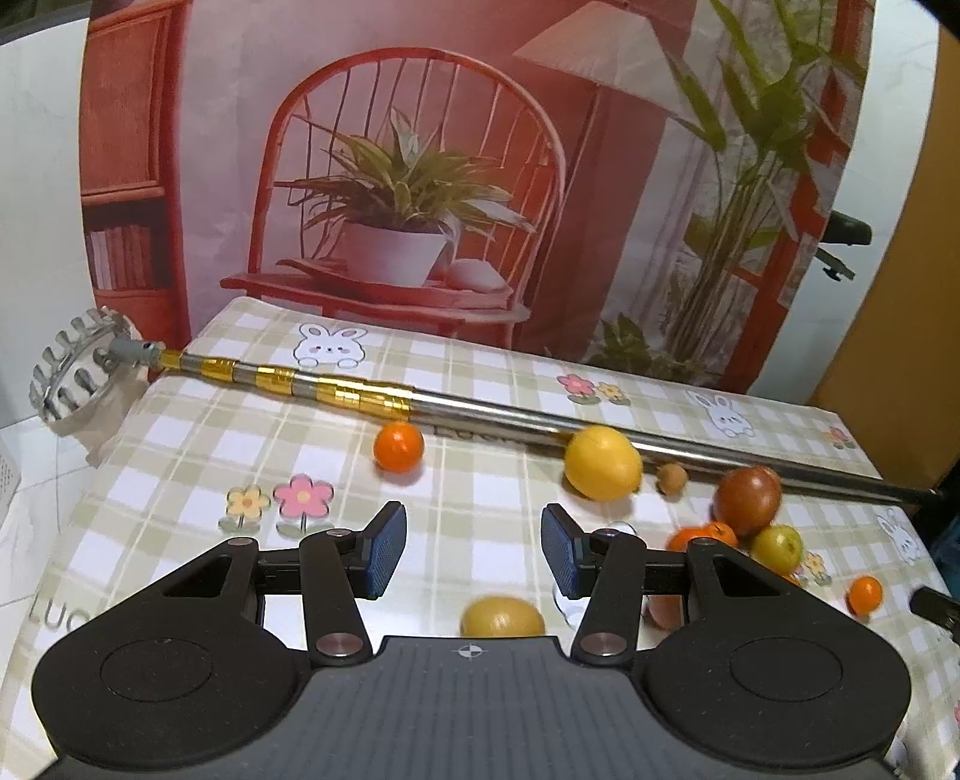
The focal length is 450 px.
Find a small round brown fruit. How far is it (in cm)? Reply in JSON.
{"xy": [748, 494], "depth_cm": 30.5}
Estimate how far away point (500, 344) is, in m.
0.689
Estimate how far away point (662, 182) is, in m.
0.534
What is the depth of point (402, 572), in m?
0.254
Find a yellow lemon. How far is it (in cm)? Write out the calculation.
Location: (601, 461)
Edges: (603, 426), (603, 501)
Apparent size = 501 − 426 = 75 px
True size ≈ 5.6 cm
Distance from the camera = focal length × true size / apparent size = 450 × 5.6 / 75 = 33.6 cm
